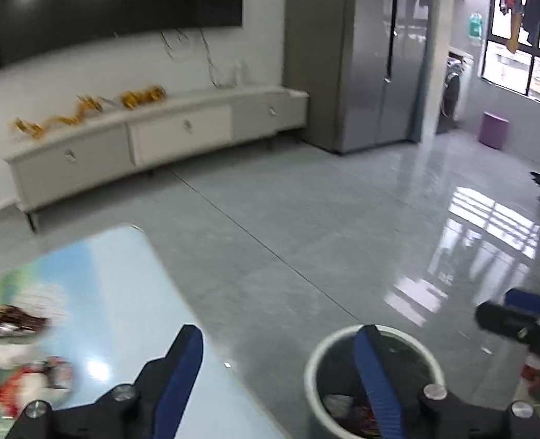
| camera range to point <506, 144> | 2.8m |
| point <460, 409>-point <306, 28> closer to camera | point <460, 409> |
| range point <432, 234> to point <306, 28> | 1.5m |
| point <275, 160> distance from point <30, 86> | 1.5m |
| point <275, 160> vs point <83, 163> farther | point <275, 160> |
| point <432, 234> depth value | 1.3m |
